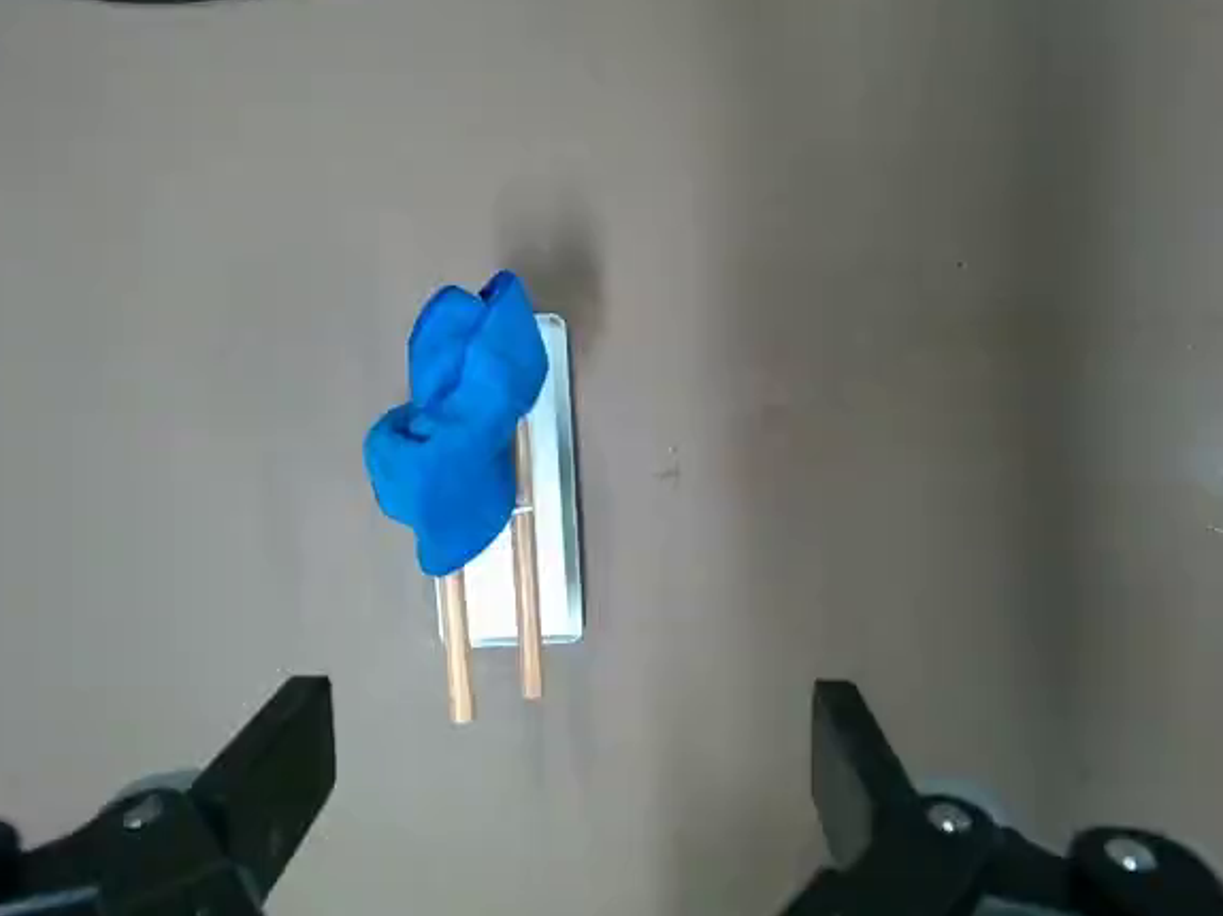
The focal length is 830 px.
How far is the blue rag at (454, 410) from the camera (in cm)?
47.1
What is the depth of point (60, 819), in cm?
63.4
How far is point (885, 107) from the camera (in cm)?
58.1
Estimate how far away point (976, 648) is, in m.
0.613
